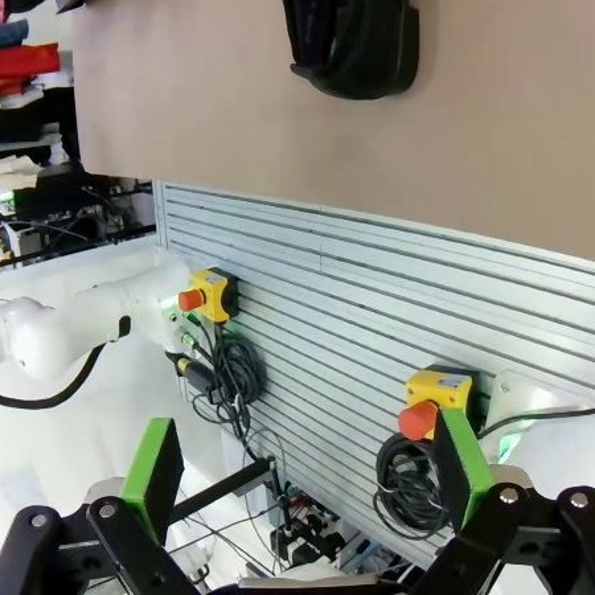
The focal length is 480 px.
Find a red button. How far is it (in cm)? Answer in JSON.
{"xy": [418, 419], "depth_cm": 50.7}
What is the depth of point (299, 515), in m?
0.915
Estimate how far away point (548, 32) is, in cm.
26.4
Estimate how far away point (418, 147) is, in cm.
37.3
